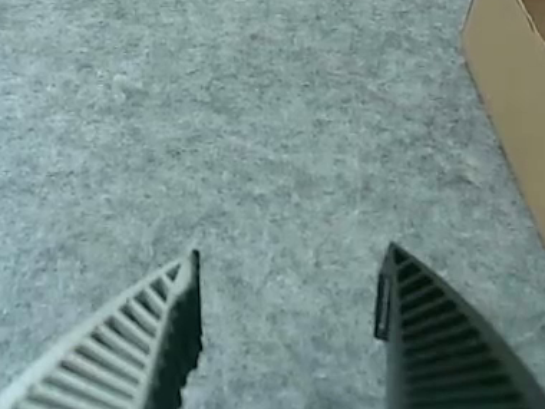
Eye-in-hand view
Operator: Given point [488, 224] and point [103, 16], return the one closer to the camera. Use a full sentence.
Robot: Comparing point [488, 224] and point [103, 16], the smaller distance from the camera belongs to point [488, 224].
Operator: What's the distance between point [30, 294] and point [482, 121]? A rough figure will do. Use a full sentence.
Robot: Measured point to point, point [30, 294] and point [482, 121] are 21 centimetres apart.
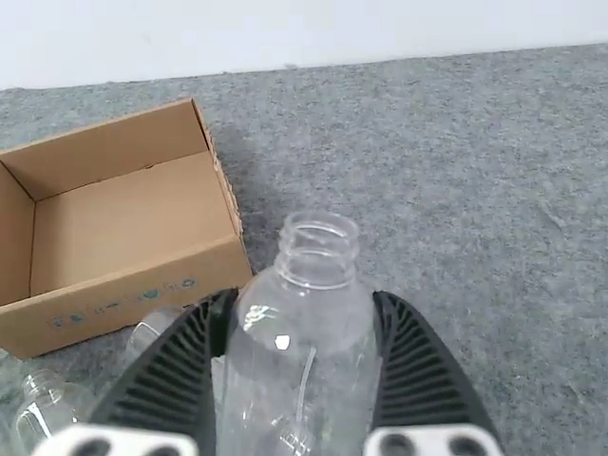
Operator: Given point [380, 85] and point [277, 199], return the one closer to the camera. Use a full sentence.
Robot: Comparing point [380, 85] and point [277, 199], the smaller distance from the camera belongs to point [277, 199].
Operator: What's the distance between point [116, 324] and point [403, 153]? A rough figure will do. Use a full sentence.
Robot: Measured point to point, point [116, 324] and point [403, 153] are 29 centimetres apart.
